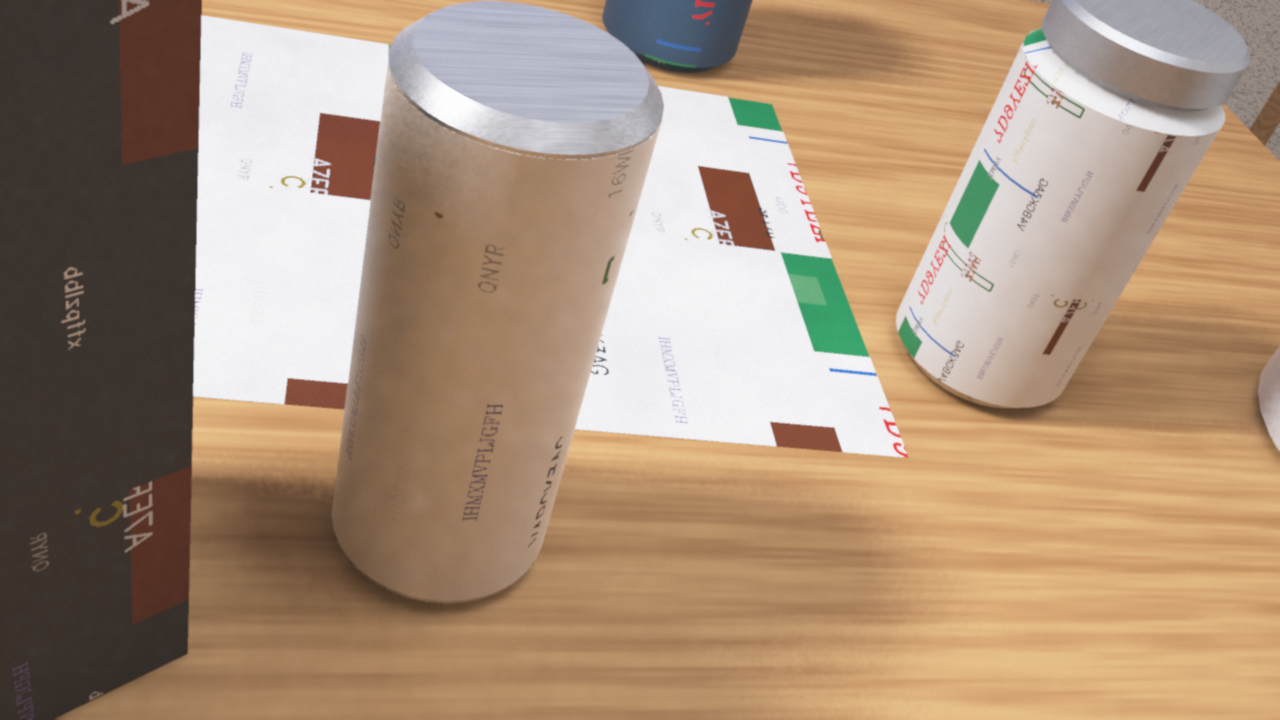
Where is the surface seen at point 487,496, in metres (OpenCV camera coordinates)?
(-0.033, 0.030, 0.282)

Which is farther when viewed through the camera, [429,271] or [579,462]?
[579,462]

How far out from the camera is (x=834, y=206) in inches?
19.48

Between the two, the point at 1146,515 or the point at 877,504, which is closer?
the point at 877,504

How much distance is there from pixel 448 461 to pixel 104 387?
0.077 meters

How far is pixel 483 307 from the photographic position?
24.7cm

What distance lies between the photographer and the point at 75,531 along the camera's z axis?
23.3 centimetres

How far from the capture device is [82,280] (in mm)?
200

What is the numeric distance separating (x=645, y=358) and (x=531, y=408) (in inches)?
5.18

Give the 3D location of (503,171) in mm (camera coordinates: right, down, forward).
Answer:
(-24, -33, 227)

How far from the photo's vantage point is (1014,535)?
376 millimetres

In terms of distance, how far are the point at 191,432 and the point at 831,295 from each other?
0.260 m

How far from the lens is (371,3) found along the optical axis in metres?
0.530

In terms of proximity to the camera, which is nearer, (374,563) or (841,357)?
(374,563)

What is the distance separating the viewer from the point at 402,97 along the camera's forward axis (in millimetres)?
231

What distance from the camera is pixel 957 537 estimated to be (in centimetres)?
37.0

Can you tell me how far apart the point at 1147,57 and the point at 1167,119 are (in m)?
0.020

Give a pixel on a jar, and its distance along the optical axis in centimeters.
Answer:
[1066, 193], 36.4 centimeters
